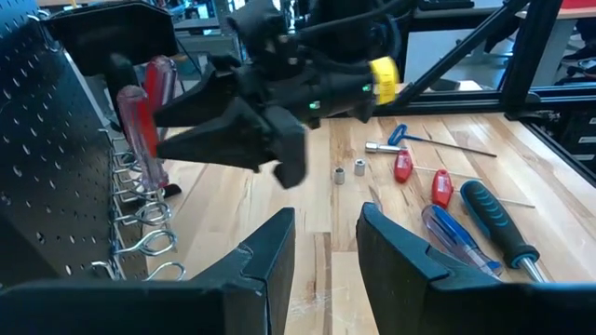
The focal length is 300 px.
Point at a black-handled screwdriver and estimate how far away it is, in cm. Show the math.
Location: (494, 220)
Edges: (493, 241), (514, 224)
Apparent span = sqrt((514 - 493)**2 + (241 - 224)**2) = 27 px
Actual span ~ 2.9 cm
Depth = focal length * actual span / apparent span = 300 * 2.9 / 27 = 32.2 cm
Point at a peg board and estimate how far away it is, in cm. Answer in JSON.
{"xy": [54, 147], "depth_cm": 20.4}
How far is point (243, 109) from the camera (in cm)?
21.9
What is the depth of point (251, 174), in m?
0.50
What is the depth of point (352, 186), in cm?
45.3
